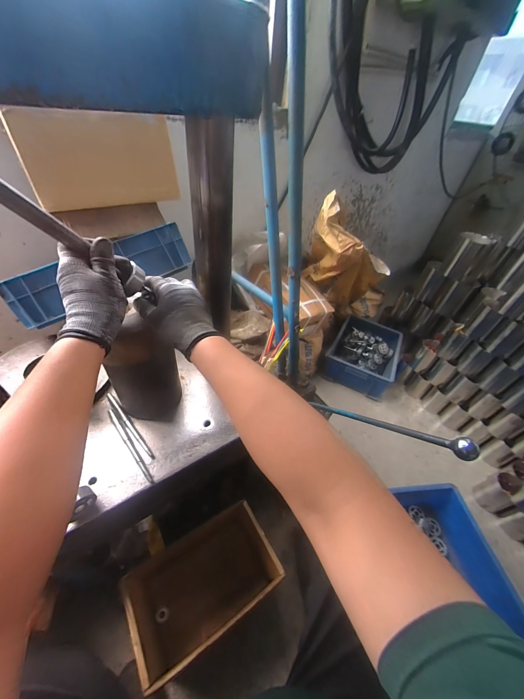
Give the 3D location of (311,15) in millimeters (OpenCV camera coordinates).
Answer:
(146, -979, 777)

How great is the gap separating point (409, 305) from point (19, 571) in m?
1.50

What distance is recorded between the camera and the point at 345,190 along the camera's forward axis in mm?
1290

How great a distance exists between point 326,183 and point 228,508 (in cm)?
134.9

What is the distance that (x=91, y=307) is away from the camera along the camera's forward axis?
321mm

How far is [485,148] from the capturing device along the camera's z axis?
1.53m

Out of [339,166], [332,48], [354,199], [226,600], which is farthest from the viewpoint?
[354,199]

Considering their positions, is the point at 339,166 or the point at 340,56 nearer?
the point at 340,56

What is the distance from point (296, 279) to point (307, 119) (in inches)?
33.33

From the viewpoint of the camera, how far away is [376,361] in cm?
125.5

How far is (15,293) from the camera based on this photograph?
588 mm

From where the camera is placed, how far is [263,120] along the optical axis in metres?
0.45

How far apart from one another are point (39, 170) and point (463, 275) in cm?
139.1

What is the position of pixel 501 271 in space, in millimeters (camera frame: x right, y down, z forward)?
(941, -307, 1041)

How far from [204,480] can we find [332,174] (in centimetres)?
132.7

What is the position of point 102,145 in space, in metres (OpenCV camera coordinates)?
(-0.353, -0.451, 0.587)

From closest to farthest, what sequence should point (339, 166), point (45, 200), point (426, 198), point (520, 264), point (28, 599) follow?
point (28, 599)
point (45, 200)
point (520, 264)
point (339, 166)
point (426, 198)

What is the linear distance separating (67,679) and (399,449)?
1.12 meters

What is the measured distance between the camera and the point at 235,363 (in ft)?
1.12

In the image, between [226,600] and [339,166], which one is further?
[339,166]

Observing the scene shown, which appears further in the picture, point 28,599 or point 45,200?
point 45,200

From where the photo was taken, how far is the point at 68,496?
0.25 meters

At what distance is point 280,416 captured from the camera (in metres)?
0.28
